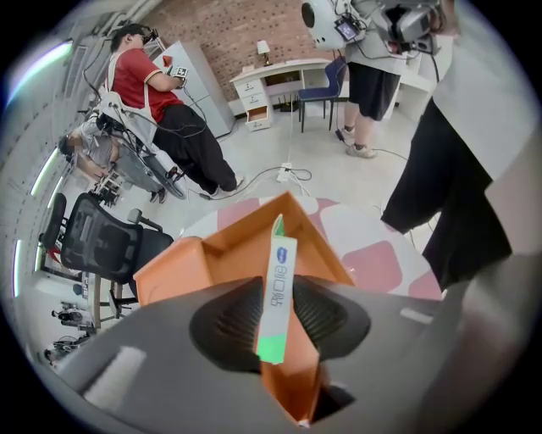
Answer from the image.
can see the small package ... Yes.
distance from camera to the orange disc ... No orange disc in this image.
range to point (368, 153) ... 1.001m.
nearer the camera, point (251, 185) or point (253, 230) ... Point (253, 230).
